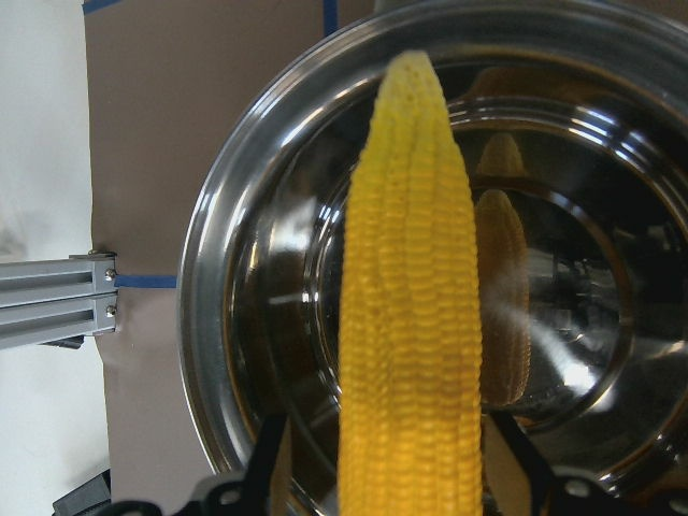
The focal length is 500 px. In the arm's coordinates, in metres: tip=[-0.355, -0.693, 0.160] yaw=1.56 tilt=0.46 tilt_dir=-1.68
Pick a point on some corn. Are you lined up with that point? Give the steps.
Corn: at (410, 317)
Where the gripper would land: (385, 438)
Gap right in the image ~ 0.014 m
Gap up in the image ~ 0.042 m
Image right, in the arm's axes = (cos(yaw), sin(yaw)) = (cos(1.56), sin(1.56)) = (0.011, 1.000)
Image up, in the arm's axes = (-sin(yaw), cos(yaw)) = (-1.000, 0.011)
Move = gap right * image right + gap up * image up = 0.014 * (0.011, 1.000) + 0.042 * (-1.000, 0.011) = (-0.042, 0.014) m
Goal = tip + move = (-0.355, -0.693) + (-0.042, 0.014) = (-0.397, -0.679) m
Distance to move = sqrt((-0.042)**2 + 0.014**2) = 0.044 m
Lined up (within 0.02 m)? 0.044 >= 0.02, so no
